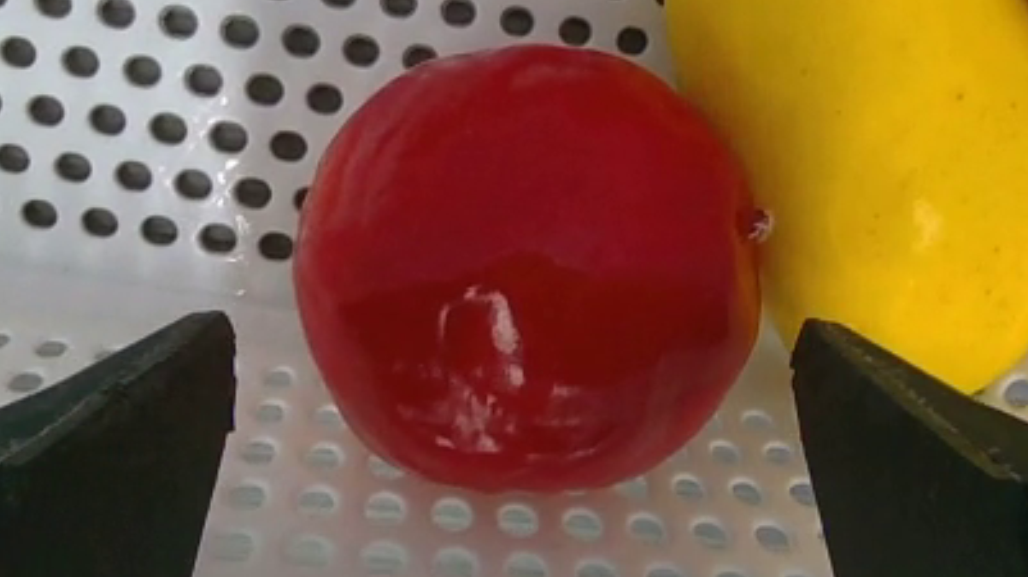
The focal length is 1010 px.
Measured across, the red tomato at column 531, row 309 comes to 0.074 m.
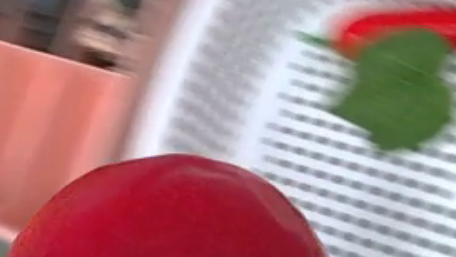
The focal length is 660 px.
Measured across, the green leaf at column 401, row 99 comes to 0.066 m.
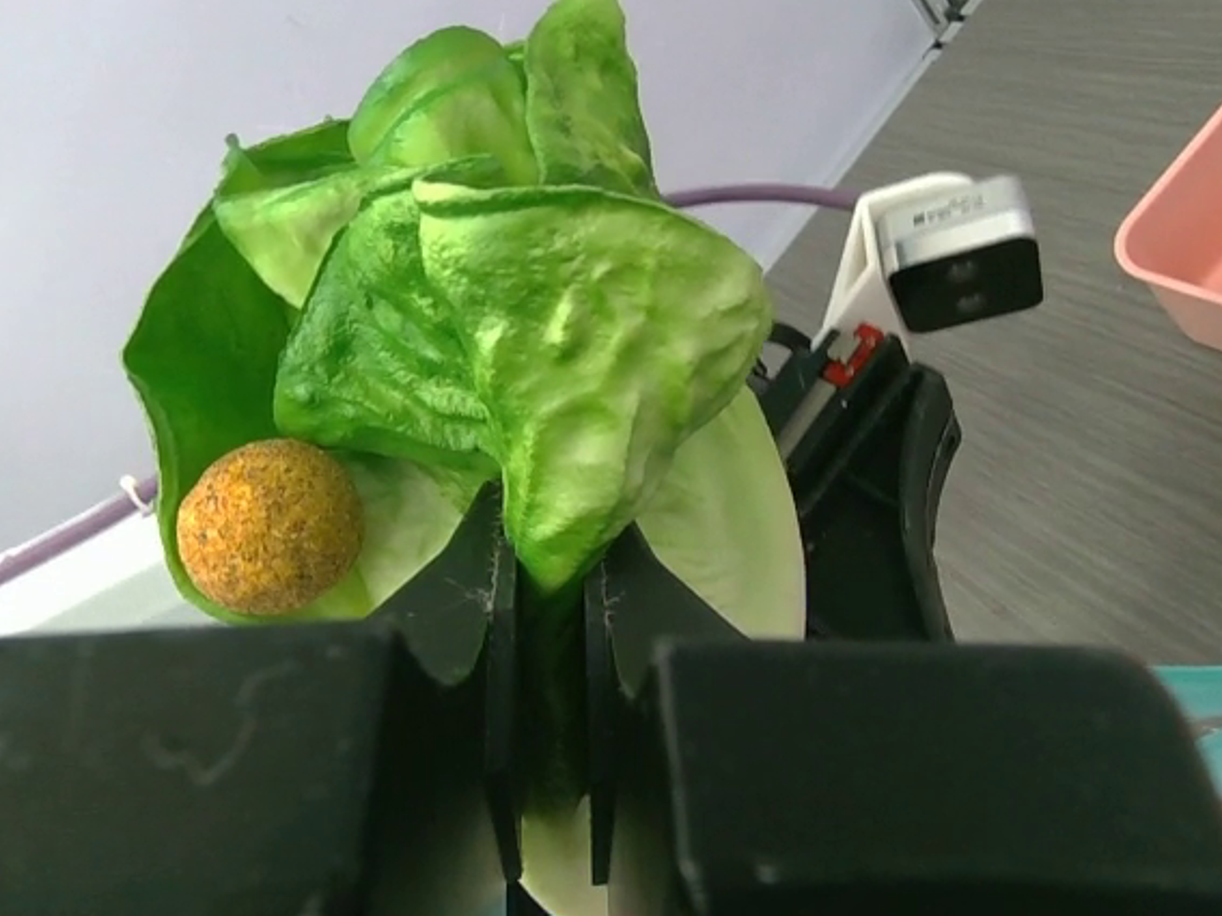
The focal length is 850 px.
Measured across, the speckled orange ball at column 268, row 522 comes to 0.026 m.
